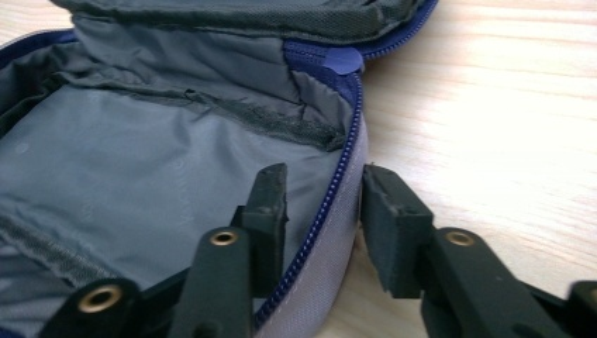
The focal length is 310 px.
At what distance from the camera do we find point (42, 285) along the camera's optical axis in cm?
11.6

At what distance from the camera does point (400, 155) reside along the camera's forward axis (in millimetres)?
128

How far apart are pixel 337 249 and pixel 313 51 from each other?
76mm

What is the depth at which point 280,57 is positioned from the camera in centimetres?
12.3

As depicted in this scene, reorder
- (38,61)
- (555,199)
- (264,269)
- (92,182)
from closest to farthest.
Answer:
(264,269), (555,199), (92,182), (38,61)

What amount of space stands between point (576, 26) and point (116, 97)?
0.765 feet

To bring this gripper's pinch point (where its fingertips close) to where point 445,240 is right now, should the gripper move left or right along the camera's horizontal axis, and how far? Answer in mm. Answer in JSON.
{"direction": "right", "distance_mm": 23}

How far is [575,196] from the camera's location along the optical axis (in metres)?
0.105

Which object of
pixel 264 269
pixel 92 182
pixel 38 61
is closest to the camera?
pixel 264 269

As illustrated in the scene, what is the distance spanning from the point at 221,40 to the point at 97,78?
106 mm

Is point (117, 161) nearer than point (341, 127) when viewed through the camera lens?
No

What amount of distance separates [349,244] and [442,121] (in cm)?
7.4

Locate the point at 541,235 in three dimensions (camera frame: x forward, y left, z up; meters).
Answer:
(0.103, -0.083, -0.023)

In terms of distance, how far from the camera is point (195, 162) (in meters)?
0.135

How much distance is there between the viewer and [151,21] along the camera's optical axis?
15.2 centimetres

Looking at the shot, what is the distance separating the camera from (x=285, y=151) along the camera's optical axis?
123 mm

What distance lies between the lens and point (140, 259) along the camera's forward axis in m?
0.109

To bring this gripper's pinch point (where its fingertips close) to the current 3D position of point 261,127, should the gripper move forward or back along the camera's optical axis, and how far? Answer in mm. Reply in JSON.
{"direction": "forward", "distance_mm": 21}

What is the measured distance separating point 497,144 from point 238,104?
0.111 m

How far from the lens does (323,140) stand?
0.117 m

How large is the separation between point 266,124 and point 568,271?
0.387ft

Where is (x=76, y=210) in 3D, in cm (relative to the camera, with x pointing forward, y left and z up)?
(13.9, 10.1, -1.9)

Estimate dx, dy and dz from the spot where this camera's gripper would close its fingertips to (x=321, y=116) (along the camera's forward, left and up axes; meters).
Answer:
(0.005, 0.000, 0.027)

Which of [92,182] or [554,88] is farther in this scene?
[92,182]

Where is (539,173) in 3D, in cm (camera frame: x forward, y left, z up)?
(11.1, -8.9, -0.2)

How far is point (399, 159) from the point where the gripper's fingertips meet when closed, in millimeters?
38

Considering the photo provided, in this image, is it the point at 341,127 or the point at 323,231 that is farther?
the point at 341,127
